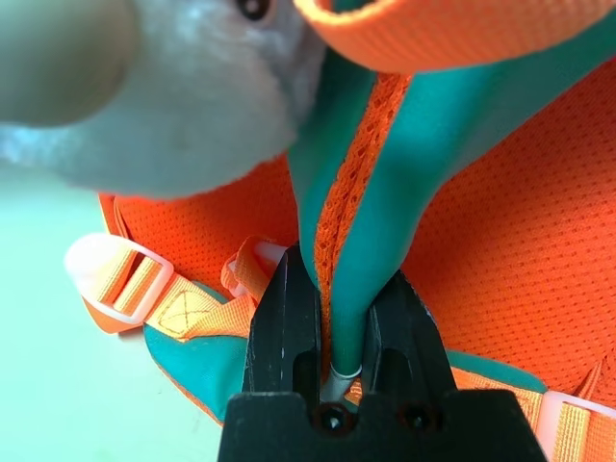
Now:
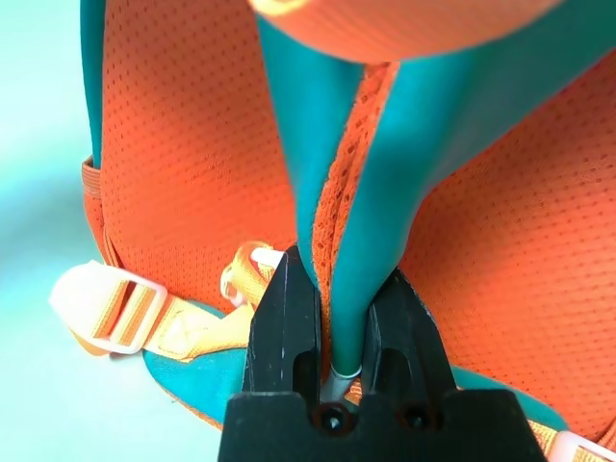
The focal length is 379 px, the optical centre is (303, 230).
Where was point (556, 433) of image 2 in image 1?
[540, 395]
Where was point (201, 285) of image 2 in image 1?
[202, 266]
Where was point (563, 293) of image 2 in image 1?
[545, 259]
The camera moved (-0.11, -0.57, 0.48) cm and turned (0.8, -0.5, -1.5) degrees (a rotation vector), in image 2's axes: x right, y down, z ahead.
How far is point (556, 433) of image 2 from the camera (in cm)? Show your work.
Same point in image 1: (540, 395)
Lens distortion: small
With the camera's turn undone = (540, 395) rotated by (-0.8, 0.5, 1.5) degrees = (542, 409)
Disparity in y = 409 - 433 = -24 px
Pixels from centre = 409 - 230 = 179 px
Depth = (focal length * move down - pixels from centre * move ahead) / disparity = (379 * (-0.57) - 179 * 0.48) / (-24) = (-216.03 - 85.92) / (-24) = -301.95 / (-24) = 12.6 cm
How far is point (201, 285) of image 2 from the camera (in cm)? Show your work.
Same point in image 1: (202, 266)
Lens distortion: small
With the camera's turn undone = (202, 266) rotated by (-0.8, 0.5, 1.5) degrees = (204, 269)
Disparity in y = 269 - 285 = -16 px
Pixels from centre = 269 - 230 = 39 px
Depth = (focal length * move down - pixels from centre * move ahead) / disparity = (379 * (-0.57) - 39 * 0.48) / (-16) = (-216.03 - 18.72) / (-16) = -234.75 / (-16) = 14.7 cm
